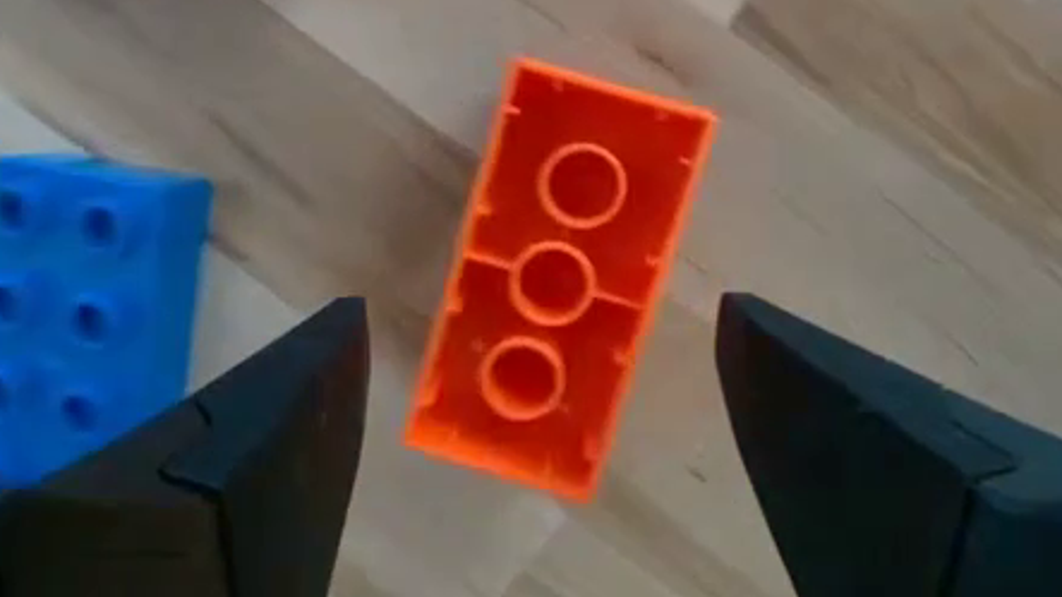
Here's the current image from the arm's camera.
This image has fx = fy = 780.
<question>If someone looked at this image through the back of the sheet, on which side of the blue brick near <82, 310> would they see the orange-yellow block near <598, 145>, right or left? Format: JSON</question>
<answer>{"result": "left"}</answer>
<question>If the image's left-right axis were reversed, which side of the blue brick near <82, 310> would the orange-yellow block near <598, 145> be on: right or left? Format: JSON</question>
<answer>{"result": "left"}</answer>
